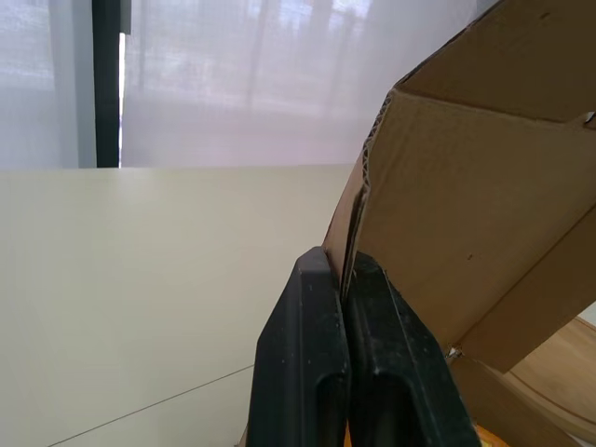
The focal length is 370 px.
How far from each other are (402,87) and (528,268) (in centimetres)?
22.9

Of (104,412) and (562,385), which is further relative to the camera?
(562,385)

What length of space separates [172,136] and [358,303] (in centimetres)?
77.6

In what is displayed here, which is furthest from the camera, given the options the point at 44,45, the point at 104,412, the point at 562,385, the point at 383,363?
the point at 44,45

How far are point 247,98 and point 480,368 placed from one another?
70.7cm

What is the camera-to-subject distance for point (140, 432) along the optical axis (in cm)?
21.9

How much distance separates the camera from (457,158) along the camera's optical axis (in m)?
0.10

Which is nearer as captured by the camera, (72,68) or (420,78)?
(420,78)

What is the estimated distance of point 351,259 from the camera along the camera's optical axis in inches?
2.87

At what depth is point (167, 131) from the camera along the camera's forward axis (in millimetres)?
754

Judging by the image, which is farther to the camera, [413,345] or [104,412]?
[104,412]

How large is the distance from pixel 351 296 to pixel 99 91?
0.71 metres

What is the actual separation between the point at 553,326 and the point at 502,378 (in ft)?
0.17

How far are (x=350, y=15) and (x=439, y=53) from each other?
0.88 m

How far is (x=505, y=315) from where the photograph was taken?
10.33 inches

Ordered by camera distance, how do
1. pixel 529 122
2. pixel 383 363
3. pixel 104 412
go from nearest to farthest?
1. pixel 383 363
2. pixel 529 122
3. pixel 104 412

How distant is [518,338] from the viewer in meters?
0.26

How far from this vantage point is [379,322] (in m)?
0.06

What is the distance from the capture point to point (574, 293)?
0.24m

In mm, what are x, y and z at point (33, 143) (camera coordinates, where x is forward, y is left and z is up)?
(627, 458, 139)

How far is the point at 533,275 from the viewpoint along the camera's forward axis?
247mm

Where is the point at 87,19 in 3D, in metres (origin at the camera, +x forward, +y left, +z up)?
(0.578, 0.339, 0.327)

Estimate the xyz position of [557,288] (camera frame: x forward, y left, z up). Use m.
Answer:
(0.244, -0.173, -0.043)
